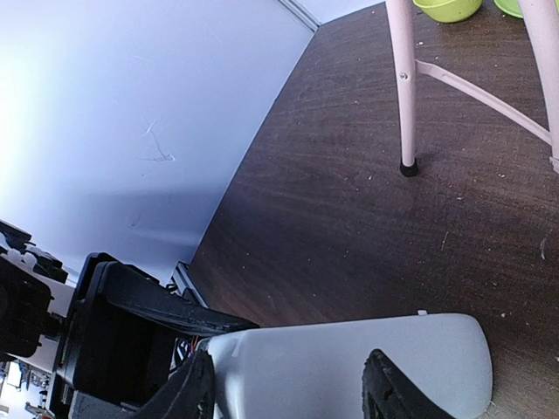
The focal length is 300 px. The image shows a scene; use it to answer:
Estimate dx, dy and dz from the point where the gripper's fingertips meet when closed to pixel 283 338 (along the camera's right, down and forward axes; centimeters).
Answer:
(-0.2, -0.9, 0.5)

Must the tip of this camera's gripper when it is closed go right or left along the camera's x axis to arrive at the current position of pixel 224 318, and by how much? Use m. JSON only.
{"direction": "left", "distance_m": 0.026}

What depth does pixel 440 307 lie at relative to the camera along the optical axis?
0.728 feet

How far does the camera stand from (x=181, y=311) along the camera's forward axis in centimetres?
11.9

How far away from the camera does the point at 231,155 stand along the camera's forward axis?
27.17 inches

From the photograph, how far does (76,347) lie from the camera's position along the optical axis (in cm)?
10.8

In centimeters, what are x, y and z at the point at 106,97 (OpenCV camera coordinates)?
(-37.2, -23.1, 51.5)

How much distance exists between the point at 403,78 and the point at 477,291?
0.582 feet

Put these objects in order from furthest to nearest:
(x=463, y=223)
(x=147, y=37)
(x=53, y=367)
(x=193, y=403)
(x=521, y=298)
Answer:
(x=147, y=37)
(x=463, y=223)
(x=521, y=298)
(x=53, y=367)
(x=193, y=403)

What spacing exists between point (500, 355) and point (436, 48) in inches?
15.19

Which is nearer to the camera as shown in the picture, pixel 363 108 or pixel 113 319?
pixel 113 319

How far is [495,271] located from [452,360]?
0.362 feet

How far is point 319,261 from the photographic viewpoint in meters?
0.355

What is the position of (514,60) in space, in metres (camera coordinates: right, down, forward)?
(0.265, -0.169, 0.239)

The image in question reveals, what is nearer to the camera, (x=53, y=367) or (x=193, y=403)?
(x=193, y=403)

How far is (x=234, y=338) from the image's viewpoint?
9.5 centimetres

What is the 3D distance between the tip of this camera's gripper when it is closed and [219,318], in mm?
39

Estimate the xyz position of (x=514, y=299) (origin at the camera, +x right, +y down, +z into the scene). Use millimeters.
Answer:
(180, 72, 175)

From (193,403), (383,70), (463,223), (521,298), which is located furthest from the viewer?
(383,70)

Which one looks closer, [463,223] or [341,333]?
[341,333]

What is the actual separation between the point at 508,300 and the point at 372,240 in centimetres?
15.8

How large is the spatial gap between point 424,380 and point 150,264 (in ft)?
2.152

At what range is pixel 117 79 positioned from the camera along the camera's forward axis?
1.702 ft

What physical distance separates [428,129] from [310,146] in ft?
0.678

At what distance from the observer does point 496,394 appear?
151 millimetres

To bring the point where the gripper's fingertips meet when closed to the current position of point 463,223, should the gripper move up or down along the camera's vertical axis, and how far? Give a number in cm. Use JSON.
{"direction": "up", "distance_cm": 4.0}

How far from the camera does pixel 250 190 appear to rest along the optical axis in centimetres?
56.1
